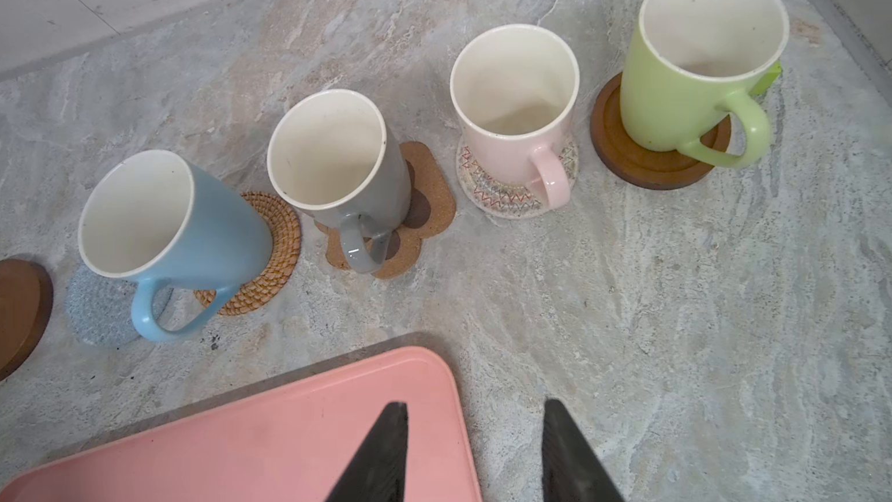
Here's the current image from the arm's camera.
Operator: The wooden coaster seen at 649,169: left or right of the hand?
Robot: right
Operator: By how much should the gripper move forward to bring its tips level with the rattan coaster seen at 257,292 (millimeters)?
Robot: around 205mm
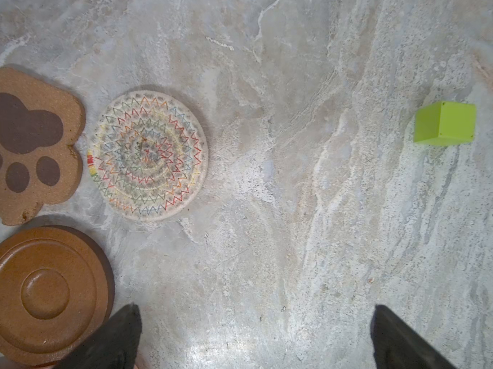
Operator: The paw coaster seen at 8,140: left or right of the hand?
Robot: left
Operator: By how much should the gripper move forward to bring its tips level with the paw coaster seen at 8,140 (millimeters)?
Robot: around 143mm
